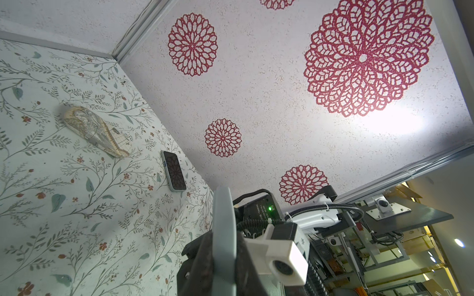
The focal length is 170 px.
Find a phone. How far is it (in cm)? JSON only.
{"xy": [176, 182], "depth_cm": 56.7}
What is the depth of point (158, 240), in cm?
41.9
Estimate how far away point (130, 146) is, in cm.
45.9
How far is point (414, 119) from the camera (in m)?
0.608
